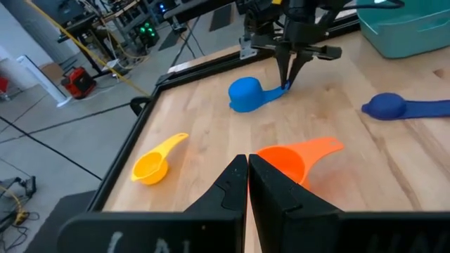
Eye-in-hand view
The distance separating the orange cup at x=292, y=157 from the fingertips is 22.1 cm.
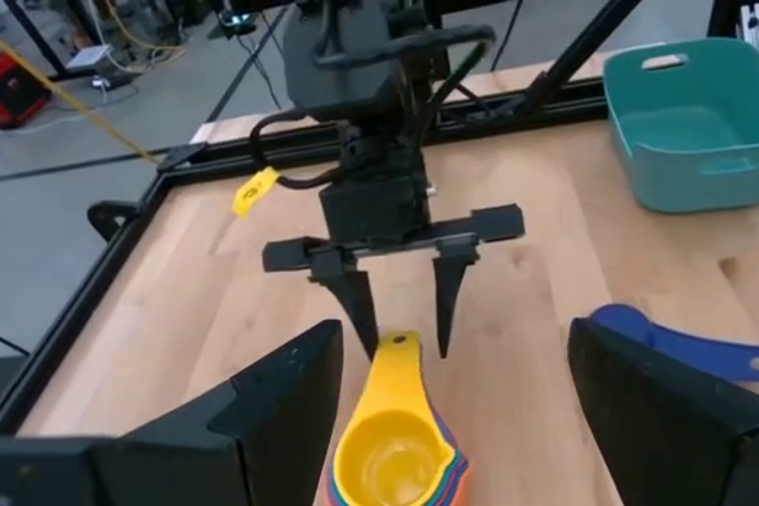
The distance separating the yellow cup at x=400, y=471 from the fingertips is 21.0 cm.
